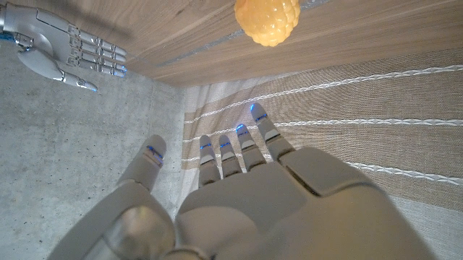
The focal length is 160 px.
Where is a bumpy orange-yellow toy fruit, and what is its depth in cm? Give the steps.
Location: (268, 17)
Edges: (239, 23), (296, 23)
Size in pixels = 296 - 239 = 57 px
Physical size ~ 8.8 cm
Depth = focal length * physical size / size in pixels = 160 * 8.8 / 57 = 24.7 cm
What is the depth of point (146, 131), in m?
0.910
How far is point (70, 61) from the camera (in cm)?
37.6
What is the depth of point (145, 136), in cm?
90.5
